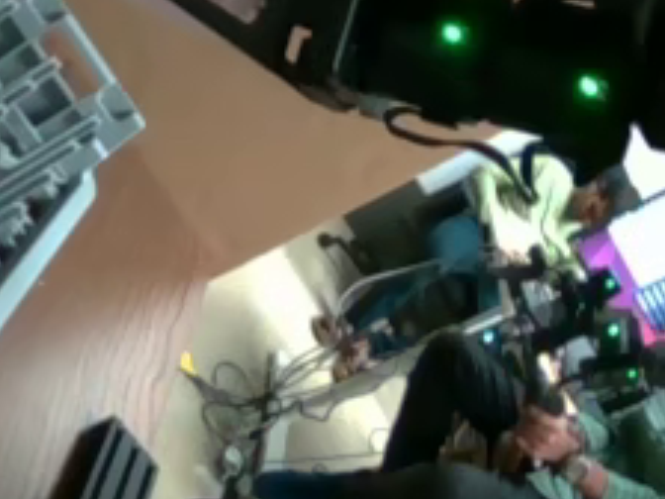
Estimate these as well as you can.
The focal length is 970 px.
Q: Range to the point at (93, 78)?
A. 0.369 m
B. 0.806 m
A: B. 0.806 m
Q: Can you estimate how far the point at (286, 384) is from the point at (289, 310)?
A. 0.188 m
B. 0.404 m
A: B. 0.404 m
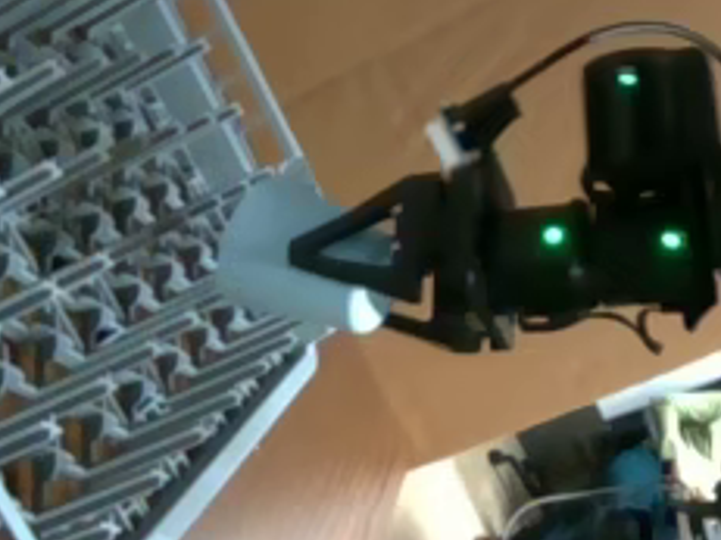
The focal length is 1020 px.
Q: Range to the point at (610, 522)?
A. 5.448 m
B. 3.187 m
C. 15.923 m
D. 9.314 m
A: B. 3.187 m
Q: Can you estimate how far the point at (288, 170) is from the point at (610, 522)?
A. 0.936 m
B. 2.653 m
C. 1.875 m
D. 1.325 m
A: B. 2.653 m
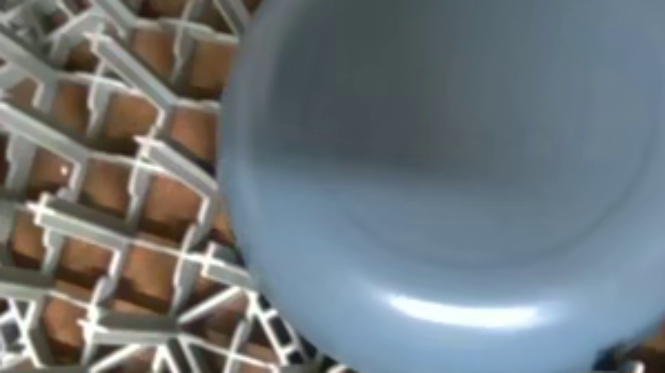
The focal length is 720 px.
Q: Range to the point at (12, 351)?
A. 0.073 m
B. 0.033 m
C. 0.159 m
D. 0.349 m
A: D. 0.349 m
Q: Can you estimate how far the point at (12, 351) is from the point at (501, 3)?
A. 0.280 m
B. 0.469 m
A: A. 0.280 m
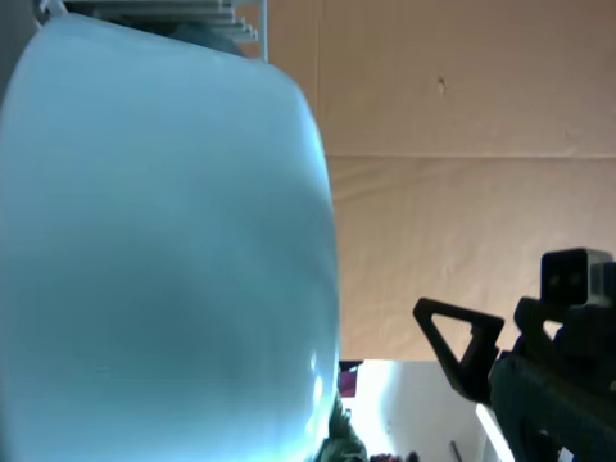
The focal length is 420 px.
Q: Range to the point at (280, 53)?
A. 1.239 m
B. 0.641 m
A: B. 0.641 m
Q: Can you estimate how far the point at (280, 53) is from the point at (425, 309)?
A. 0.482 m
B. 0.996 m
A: A. 0.482 m
